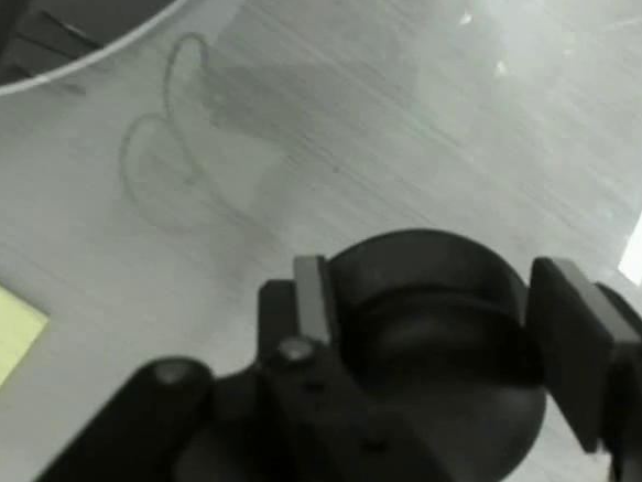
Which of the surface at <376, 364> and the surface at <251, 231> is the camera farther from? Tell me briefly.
That's the surface at <251, 231>.

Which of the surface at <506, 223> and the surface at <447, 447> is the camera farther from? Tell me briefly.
That's the surface at <506, 223>.

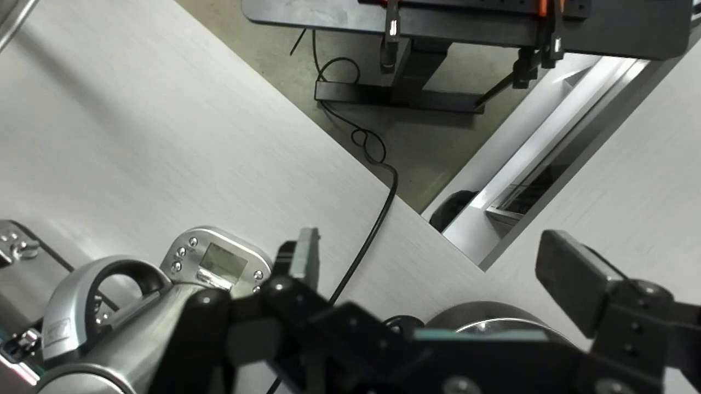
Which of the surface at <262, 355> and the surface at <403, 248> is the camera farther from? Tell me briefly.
That's the surface at <403, 248>.

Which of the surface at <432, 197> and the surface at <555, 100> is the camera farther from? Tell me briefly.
That's the surface at <432, 197>.

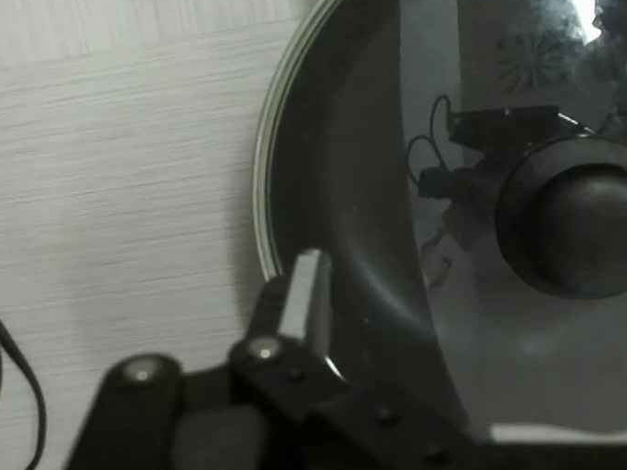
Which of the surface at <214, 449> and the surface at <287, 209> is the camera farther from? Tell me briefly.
That's the surface at <287, 209>.

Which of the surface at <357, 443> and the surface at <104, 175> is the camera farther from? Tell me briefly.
That's the surface at <104, 175>.

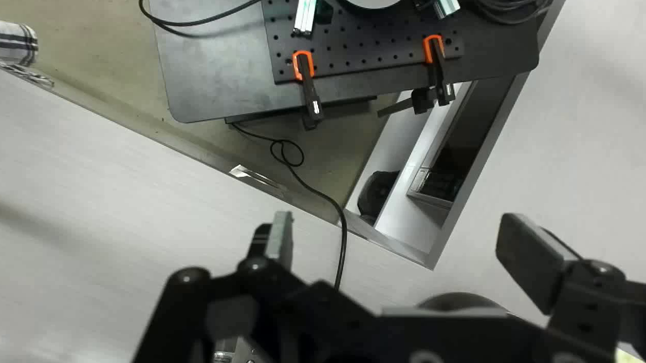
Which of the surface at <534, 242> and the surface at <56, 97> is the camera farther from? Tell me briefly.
That's the surface at <56, 97>.

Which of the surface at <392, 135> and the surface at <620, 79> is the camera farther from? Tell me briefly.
That's the surface at <392, 135>.

